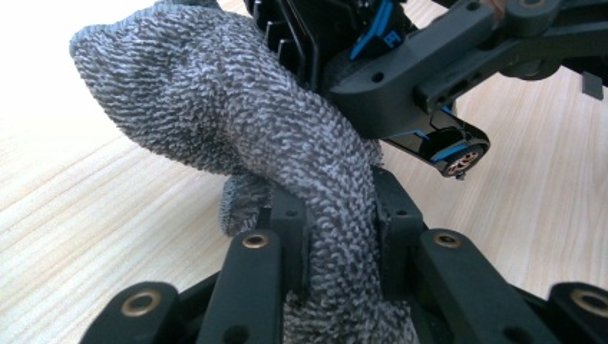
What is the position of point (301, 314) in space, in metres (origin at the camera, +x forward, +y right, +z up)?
(0.076, -0.001, -0.035)

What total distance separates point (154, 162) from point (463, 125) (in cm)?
17.7

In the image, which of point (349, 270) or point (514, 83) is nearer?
point (349, 270)

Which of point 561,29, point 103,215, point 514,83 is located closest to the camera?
point 561,29

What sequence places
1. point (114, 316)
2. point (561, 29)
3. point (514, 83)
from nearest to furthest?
1. point (114, 316)
2. point (561, 29)
3. point (514, 83)

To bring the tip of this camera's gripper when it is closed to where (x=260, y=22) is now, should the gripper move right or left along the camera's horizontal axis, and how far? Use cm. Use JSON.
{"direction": "left", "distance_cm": 2.2}

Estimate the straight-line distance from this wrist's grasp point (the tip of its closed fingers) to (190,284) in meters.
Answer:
0.099

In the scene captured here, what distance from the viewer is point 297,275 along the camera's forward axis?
0.074 metres

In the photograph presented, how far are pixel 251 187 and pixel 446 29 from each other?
77mm

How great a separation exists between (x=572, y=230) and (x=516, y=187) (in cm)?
4.7

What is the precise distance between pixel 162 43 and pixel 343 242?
0.238 ft

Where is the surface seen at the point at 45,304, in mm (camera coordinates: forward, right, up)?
(146, -123, -63)

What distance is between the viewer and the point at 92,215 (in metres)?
0.173

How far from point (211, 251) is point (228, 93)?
0.117 m

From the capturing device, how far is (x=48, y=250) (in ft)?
0.523

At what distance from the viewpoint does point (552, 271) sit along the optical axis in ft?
0.674

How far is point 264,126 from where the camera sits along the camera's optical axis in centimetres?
8.0

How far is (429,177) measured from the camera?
0.761 feet

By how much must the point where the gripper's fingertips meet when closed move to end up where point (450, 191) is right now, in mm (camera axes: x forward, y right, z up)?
(114, 98, -6)

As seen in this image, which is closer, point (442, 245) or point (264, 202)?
point (442, 245)

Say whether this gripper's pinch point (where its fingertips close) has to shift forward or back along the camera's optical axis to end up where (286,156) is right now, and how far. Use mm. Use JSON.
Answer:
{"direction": "back", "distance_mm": 33}

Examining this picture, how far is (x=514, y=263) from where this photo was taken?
20.4cm

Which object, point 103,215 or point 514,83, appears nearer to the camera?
point 103,215

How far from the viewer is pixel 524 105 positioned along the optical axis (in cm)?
30.6

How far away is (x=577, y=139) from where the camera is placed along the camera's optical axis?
290 millimetres

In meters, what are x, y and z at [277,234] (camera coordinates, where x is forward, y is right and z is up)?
(0.071, -0.006, -0.014)

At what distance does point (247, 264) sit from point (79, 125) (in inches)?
7.99
